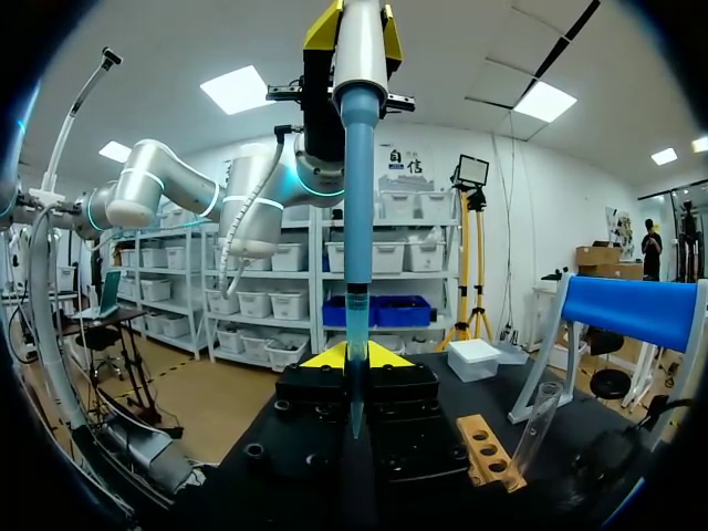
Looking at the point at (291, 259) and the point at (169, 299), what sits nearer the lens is the point at (291, 259).
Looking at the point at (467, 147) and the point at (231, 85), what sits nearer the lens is the point at (231, 85).
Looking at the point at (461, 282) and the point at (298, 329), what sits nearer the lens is the point at (461, 282).
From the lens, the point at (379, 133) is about 7.8 ft away.
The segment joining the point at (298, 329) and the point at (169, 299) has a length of 6.3 ft.
